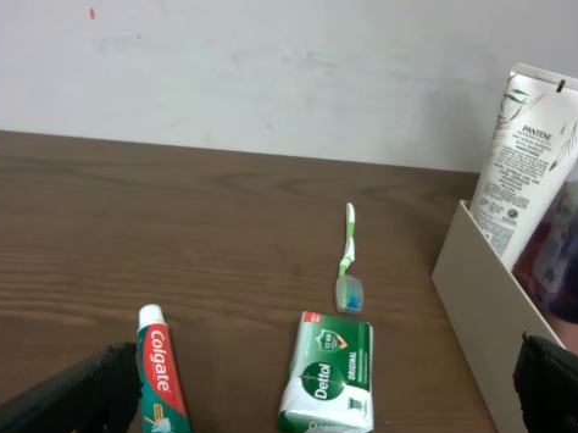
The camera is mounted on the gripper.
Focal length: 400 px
**Should a rope on the toothpaste tube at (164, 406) be pulled leftwards to centre it in the frame?
1) yes
2) no**
2

**To separate the toothpaste tube from the gripper, is it good advice to move the toothpaste tube toward the camera image's left?
1) no
2) yes**
2

